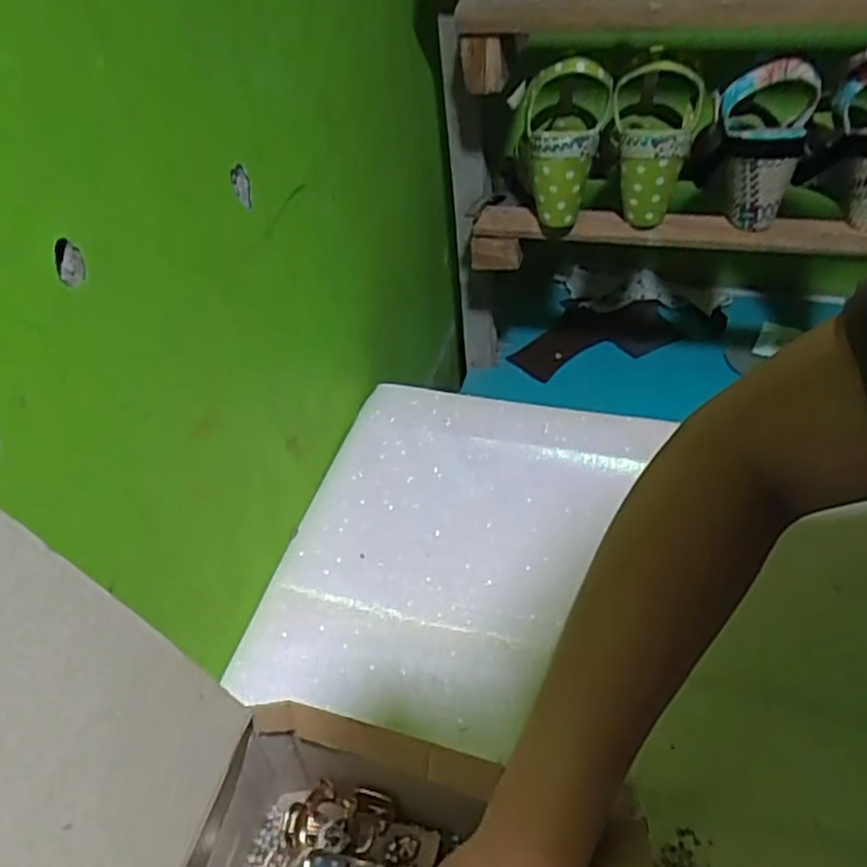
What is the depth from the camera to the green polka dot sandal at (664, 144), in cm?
65.2
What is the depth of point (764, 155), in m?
0.597
